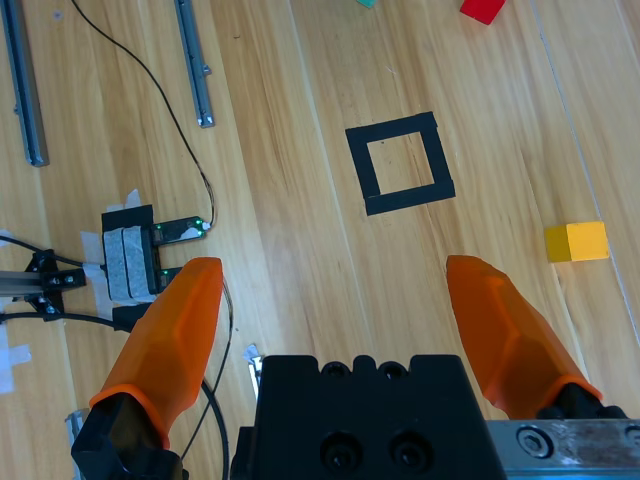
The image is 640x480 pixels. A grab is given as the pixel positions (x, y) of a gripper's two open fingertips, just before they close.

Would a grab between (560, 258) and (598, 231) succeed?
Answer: No

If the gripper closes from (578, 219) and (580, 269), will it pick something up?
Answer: Yes

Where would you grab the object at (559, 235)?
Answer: [[544, 220], [594, 263]]

